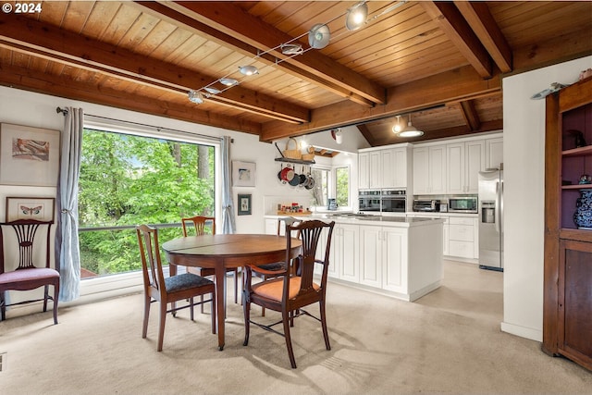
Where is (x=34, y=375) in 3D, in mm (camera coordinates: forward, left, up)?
(1953, 1749, -1189)

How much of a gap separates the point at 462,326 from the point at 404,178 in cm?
388

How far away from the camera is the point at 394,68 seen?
2963 millimetres

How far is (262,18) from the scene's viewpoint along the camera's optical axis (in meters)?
2.09

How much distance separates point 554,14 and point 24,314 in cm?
530

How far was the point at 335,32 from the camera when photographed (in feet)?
7.53

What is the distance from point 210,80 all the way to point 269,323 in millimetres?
2629

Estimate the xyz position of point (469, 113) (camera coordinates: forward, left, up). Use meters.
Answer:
(5.16, -3.07, 1.49)

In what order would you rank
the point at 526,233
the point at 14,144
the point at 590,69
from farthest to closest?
the point at 14,144 > the point at 526,233 > the point at 590,69

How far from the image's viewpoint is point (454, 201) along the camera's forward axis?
18.8 ft

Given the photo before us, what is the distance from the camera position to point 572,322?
2018 millimetres

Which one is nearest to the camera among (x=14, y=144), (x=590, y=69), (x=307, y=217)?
(x=590, y=69)

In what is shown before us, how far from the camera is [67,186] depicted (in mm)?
3168

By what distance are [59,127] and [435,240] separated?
4.69 meters

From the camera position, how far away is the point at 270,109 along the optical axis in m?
3.95

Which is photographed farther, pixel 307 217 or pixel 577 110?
pixel 307 217

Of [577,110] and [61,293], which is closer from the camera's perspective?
[577,110]

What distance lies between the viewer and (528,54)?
2.47 metres

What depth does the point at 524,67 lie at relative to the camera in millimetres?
2494

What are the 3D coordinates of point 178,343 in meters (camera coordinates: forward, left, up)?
(2.38, 0.95, -1.19)

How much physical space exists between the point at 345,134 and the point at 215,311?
16.4ft

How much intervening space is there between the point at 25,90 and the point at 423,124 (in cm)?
640
